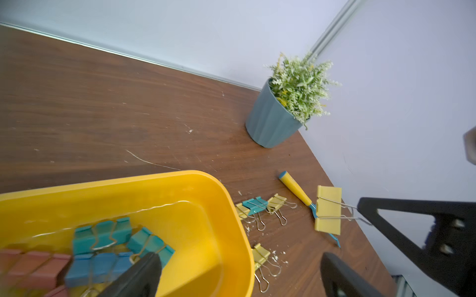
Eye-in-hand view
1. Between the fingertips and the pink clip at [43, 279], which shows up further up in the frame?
The fingertips
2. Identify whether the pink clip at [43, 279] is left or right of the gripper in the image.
Left
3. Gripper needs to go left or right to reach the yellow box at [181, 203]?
Left
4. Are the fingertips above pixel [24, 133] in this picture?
No
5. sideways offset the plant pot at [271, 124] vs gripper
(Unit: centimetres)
Right 7.8 cm
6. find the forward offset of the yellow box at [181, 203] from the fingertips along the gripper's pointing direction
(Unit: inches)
Approximately 5.7 in
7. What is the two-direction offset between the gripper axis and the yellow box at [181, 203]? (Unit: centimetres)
Left 9.0 cm / down 8.6 cm
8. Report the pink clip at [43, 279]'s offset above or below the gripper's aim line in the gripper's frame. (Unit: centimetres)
Down 6.8 cm
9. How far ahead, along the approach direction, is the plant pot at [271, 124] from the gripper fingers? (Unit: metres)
Approximately 0.318 m
